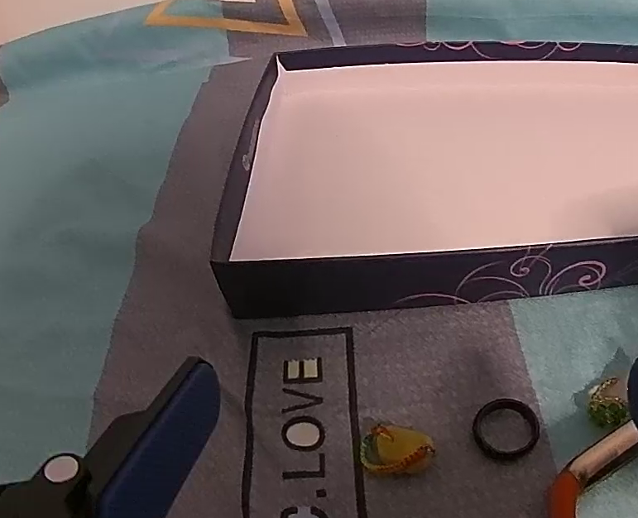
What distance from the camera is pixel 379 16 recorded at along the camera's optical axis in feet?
1.241

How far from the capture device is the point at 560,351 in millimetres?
173

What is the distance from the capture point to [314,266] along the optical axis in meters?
0.181

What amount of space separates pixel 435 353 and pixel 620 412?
2.77 inches

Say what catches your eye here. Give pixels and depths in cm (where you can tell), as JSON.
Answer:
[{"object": "cloth", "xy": [30, 260], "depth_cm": 24.7}, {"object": "small yellow charm", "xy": [395, 450], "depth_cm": 15.1}, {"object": "black ring", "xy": [506, 427]}, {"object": "navy tray", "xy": [526, 272], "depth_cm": 17.8}]

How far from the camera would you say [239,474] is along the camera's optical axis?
0.159 metres

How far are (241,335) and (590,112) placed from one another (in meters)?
0.245

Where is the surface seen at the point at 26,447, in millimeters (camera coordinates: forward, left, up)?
(172, 121, -76)

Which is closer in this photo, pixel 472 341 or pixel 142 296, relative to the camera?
pixel 472 341

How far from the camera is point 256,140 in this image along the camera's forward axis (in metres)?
0.261

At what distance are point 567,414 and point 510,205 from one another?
0.357ft

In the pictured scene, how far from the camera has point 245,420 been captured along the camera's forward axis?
0.568 feet

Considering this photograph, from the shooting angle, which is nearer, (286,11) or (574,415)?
(574,415)

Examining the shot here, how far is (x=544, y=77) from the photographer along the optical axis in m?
0.300

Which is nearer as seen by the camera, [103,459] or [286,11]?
[103,459]

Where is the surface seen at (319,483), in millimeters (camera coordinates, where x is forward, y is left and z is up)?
(154, 2, -73)

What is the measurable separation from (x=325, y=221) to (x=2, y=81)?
41.6 centimetres

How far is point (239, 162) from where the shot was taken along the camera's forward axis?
9.16 inches
